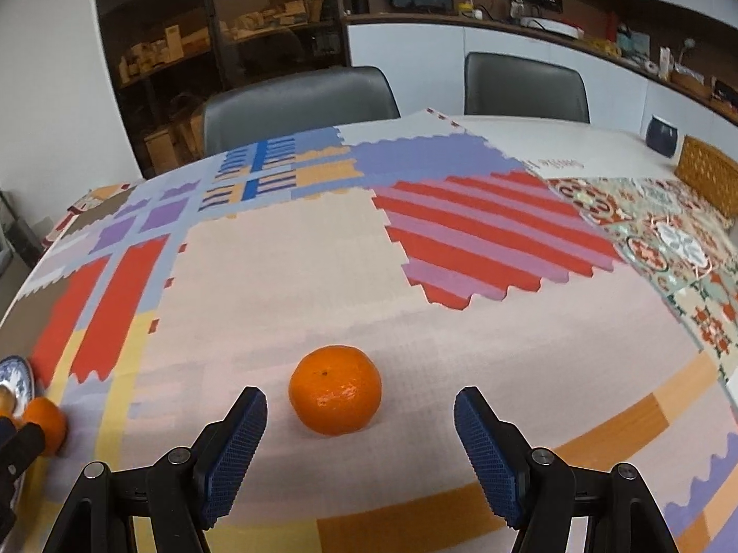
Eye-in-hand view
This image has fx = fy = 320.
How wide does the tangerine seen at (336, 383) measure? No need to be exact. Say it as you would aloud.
Thirty-eight millimetres

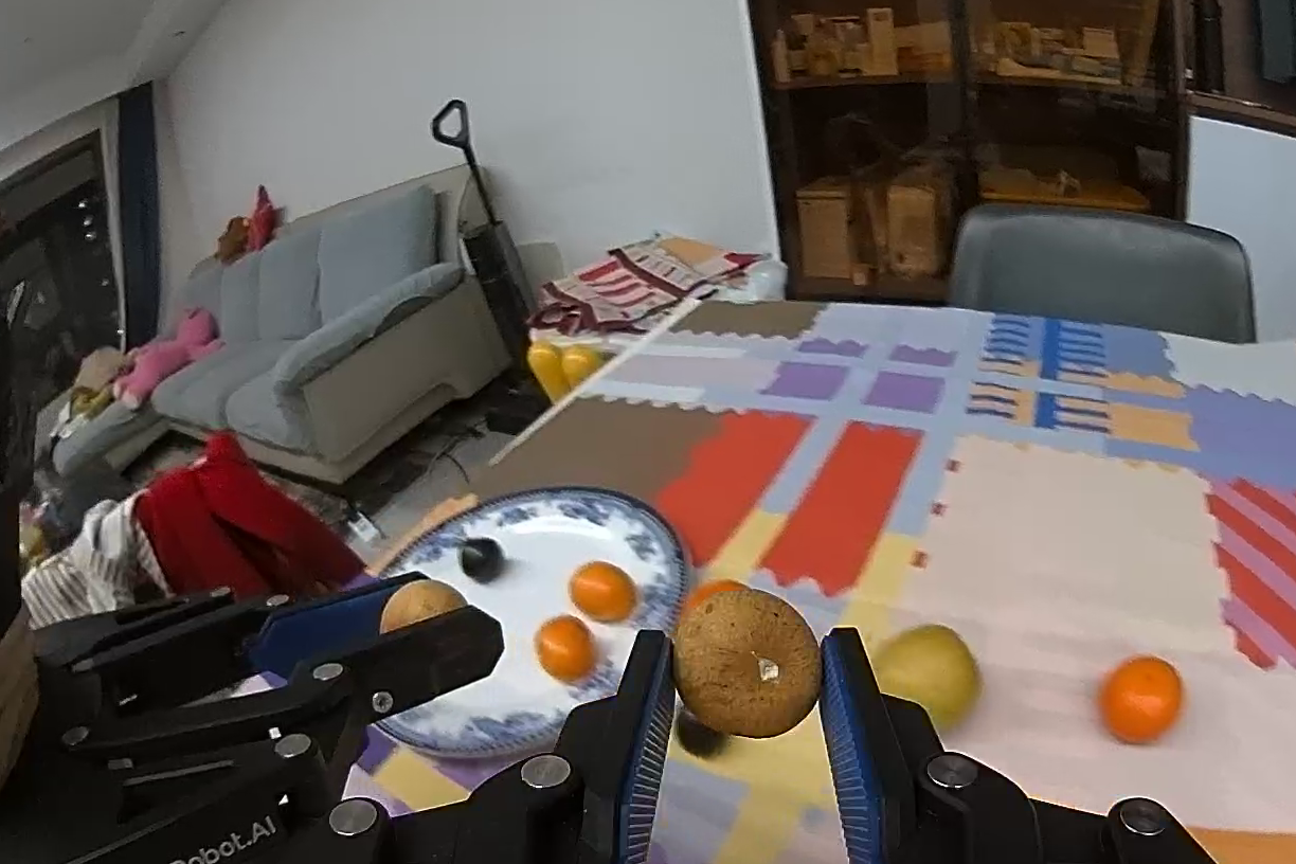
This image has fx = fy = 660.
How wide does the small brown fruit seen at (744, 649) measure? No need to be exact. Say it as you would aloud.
Twenty-five millimetres

